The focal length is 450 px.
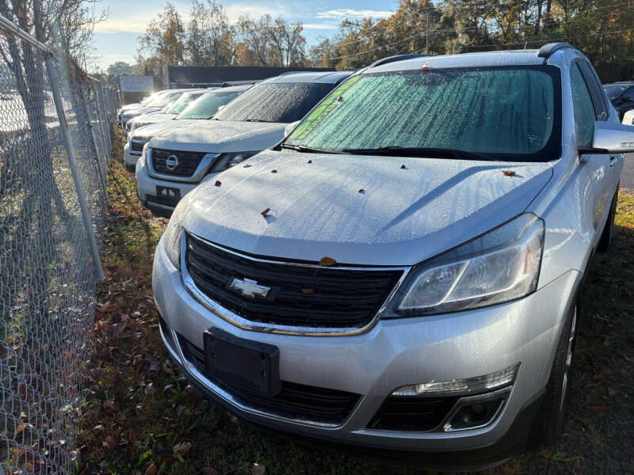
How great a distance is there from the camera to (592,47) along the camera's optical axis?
132 ft

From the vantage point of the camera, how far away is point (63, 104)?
3961mm

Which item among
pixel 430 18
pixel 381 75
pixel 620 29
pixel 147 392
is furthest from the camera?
pixel 430 18

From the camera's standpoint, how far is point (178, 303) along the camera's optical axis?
2.06 metres

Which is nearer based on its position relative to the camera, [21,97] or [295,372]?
[295,372]

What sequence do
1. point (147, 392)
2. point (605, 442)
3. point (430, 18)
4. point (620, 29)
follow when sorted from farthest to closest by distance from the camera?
point (430, 18)
point (620, 29)
point (147, 392)
point (605, 442)

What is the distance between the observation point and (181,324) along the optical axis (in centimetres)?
205

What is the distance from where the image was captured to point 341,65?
70.6m

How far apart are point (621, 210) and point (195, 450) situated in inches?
238

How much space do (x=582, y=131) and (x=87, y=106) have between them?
675 centimetres

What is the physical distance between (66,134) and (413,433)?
139 inches

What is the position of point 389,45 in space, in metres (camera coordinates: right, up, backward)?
(9.96, 26.40, -61.75)

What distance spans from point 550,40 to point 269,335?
47.2 meters

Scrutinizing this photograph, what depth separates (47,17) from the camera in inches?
330

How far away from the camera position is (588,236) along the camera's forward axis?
2.18 m

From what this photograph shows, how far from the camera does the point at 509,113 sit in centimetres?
254

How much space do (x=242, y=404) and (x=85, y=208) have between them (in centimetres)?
284

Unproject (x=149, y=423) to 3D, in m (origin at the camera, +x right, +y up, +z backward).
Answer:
(-0.92, -1.03, -2.47)

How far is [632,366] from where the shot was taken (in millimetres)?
2766

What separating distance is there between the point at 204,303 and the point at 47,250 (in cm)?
144

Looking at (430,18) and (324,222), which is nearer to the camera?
(324,222)

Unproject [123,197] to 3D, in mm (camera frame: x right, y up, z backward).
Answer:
(-3349, 692, -7770)
